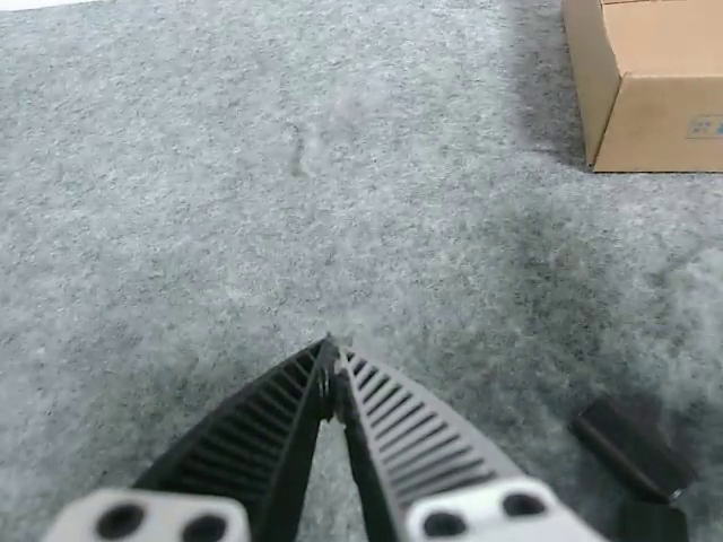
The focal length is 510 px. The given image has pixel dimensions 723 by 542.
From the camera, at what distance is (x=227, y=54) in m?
0.35

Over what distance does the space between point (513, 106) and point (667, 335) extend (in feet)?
0.47

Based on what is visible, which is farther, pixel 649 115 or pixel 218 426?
pixel 649 115

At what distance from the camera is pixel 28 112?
338 millimetres

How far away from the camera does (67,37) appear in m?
0.39

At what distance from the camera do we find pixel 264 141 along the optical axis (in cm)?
28.6

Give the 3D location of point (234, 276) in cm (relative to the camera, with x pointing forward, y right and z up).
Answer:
(23.3, -5.8, -0.3)

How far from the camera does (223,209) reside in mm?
259

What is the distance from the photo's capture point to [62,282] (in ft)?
0.80

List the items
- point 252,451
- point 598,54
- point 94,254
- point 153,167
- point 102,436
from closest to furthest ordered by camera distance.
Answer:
point 252,451, point 102,436, point 598,54, point 94,254, point 153,167

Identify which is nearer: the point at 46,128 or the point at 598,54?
the point at 598,54

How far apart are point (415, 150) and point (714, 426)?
17.4cm

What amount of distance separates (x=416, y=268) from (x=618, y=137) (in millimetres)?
103

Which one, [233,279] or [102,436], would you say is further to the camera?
[233,279]

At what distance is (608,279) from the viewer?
0.20 meters

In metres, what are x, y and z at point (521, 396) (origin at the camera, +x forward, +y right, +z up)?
(0.182, 0.057, -0.045)

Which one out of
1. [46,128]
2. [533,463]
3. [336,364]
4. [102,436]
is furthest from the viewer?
[46,128]

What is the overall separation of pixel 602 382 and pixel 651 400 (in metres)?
0.02

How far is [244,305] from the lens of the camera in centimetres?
22.2

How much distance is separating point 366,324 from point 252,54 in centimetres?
22.6

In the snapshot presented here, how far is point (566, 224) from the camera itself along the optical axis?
22.4 centimetres

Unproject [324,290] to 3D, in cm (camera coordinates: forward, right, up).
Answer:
(22.1, -1.6, -0.9)

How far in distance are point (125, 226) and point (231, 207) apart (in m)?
0.06
